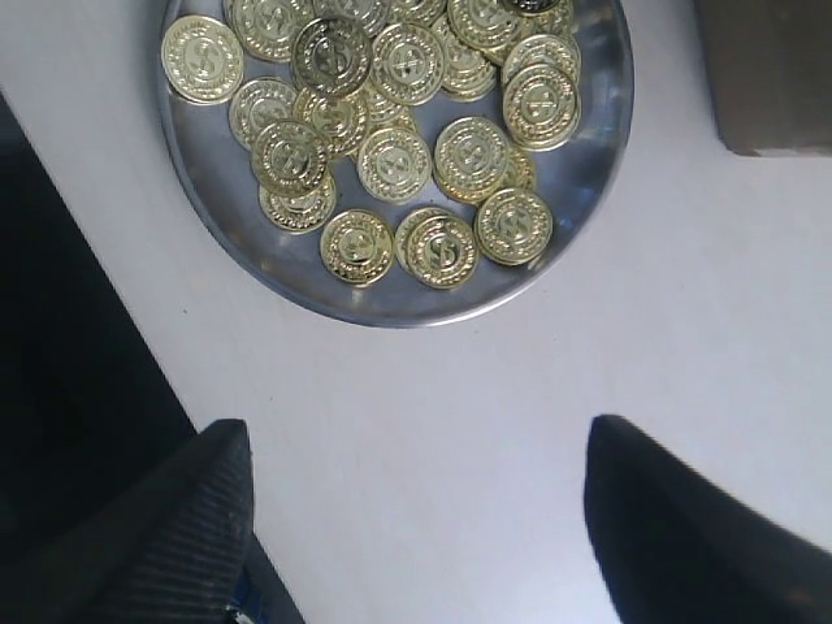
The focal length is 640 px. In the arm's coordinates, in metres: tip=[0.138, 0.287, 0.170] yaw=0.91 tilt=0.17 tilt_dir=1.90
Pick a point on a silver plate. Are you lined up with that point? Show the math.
Silver plate: at (391, 311)
Spot straight below the gripper: (375, 275)
Offset right in the image: about 0.007 m
Offset up in the image: about -0.016 m
Image right, in the arm's axes = (cos(yaw), sin(yaw)) = (cos(0.91), sin(0.91)) = (0.614, 0.790)
Image up, in the arm's axes = (-sin(yaw), cos(yaw)) = (-0.790, 0.614)
Move = offset right * image right + offset up * image up = 0.007 * (0.614, 0.790) + (-0.016) * (-0.790, 0.614) = (0.017, -0.004) m
New position = tip + move = (0.138, 0.287) + (0.017, -0.004) = (0.155, 0.283) m
Distance to move = sqrt(0.017^2 + (-0.004)^2) = 0.017 m
Lined up (within 0.02 m)? 0.017 < 0.02, so yes
